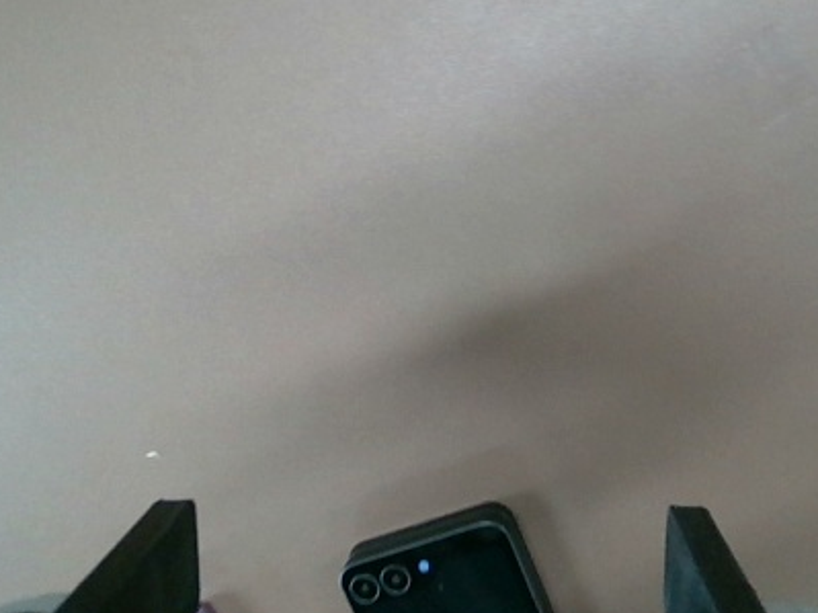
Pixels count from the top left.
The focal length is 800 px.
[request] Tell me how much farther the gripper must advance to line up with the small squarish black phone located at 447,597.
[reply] That'd be 13.5 cm.
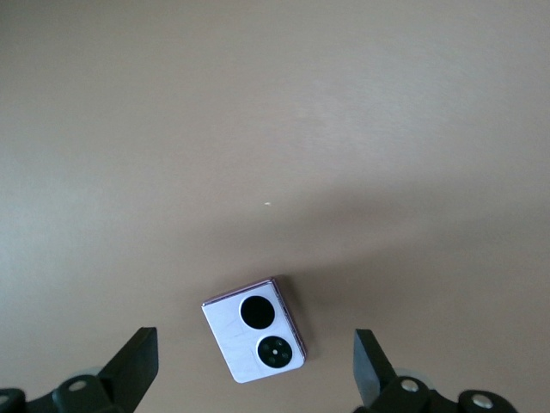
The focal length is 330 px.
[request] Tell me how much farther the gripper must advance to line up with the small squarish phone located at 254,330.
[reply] That'd be 13.3 cm.
